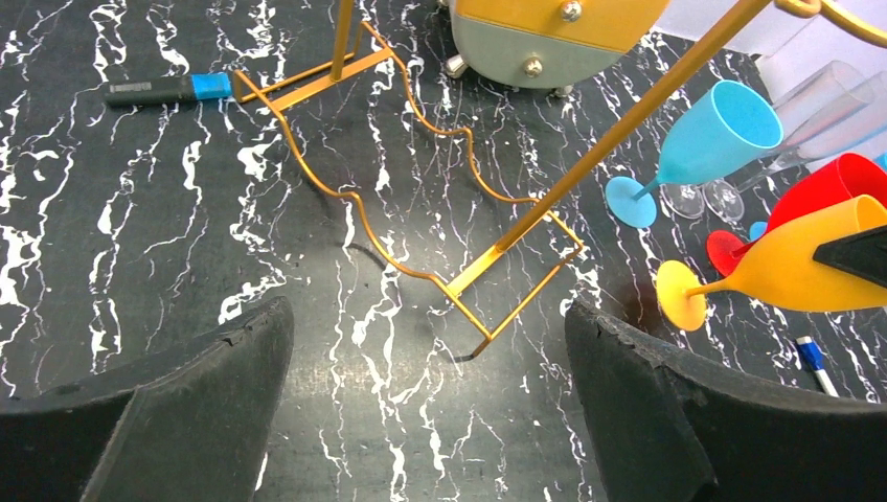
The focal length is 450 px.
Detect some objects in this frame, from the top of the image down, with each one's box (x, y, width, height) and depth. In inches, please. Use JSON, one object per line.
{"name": "gold metal rack", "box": [233, 0, 654, 360], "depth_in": 21.2}
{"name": "yellow and gray appliance", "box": [438, 0, 230, 96], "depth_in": 20.0}
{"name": "clear champagne flute", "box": [702, 72, 185, 150], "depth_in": 18.7}
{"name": "black and blue marker", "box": [105, 73, 128, 34], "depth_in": 16.7}
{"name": "blue plastic goblet", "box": [605, 81, 178, 147], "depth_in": 18.2}
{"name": "red plastic goblet", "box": [706, 153, 181, 123], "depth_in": 18.5}
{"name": "blue and white marker", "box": [796, 337, 42, 60], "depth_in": 21.3}

